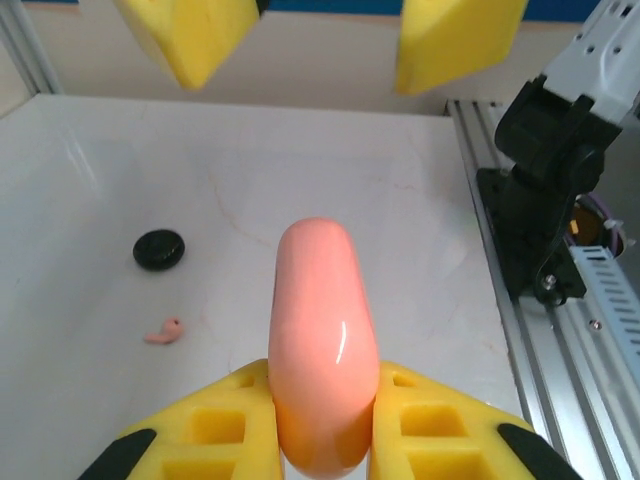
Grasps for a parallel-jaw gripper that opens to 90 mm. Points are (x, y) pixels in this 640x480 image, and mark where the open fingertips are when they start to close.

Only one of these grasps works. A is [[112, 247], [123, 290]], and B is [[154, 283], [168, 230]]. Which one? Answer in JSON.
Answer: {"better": "B", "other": "misses"}

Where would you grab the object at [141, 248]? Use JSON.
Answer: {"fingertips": [[126, 268], [195, 242]]}

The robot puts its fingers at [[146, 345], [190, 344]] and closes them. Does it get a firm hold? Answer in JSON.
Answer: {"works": false, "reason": "slips"}

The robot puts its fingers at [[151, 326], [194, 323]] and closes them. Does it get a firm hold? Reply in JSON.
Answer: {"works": true}

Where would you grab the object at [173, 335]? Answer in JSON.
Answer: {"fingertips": [[149, 328], [196, 332]]}

